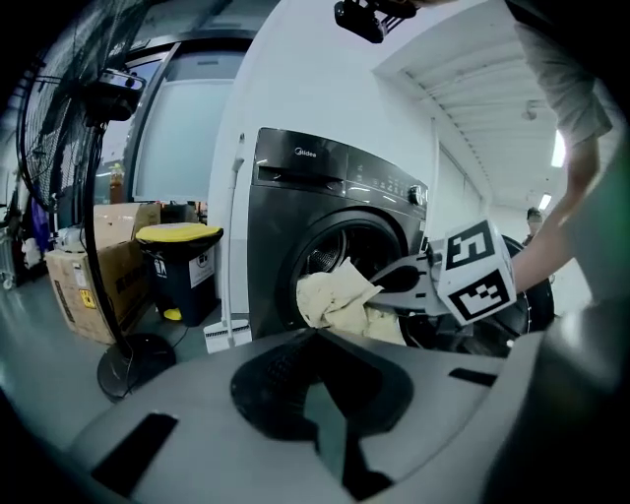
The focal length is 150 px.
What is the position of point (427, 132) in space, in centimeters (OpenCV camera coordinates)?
(152.7, -161.7, 136.9)

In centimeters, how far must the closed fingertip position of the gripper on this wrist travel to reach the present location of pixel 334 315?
10.4

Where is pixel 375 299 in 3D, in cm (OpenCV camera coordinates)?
(8.8, 6.7, 19.8)

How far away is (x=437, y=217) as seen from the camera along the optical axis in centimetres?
199.0

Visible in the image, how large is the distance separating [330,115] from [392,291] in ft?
4.541

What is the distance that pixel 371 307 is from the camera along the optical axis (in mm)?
206

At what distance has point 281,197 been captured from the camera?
294 millimetres

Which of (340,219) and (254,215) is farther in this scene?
(340,219)

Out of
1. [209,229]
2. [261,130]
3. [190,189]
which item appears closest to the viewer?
[261,130]

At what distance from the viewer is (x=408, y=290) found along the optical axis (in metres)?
0.173

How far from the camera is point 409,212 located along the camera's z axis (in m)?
0.420

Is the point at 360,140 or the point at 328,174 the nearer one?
the point at 328,174

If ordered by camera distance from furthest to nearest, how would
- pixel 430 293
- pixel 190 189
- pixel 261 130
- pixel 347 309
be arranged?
pixel 190 189, pixel 261 130, pixel 347 309, pixel 430 293

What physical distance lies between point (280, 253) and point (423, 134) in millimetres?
2361

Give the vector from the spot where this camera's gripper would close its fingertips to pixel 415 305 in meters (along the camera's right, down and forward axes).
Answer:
(0.113, 0.010, 0.041)

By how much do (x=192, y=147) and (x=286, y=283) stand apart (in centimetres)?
152.9

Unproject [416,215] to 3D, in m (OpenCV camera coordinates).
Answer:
(0.353, -0.129, 0.442)

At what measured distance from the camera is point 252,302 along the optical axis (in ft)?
1.125

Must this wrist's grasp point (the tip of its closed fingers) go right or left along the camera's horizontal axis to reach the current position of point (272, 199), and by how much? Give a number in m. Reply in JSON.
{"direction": "left", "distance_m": 0.094}

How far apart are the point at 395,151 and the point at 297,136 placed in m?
1.512

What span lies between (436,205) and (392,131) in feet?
4.802

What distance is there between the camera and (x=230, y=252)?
2.611 ft

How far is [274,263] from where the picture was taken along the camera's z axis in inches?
12.98

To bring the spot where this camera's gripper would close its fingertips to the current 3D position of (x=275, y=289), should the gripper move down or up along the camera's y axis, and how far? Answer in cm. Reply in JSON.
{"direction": "down", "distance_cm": 3.8}

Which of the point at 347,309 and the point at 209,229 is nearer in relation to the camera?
the point at 347,309

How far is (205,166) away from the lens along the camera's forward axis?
1.017 metres

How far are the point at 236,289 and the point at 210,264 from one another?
230 millimetres
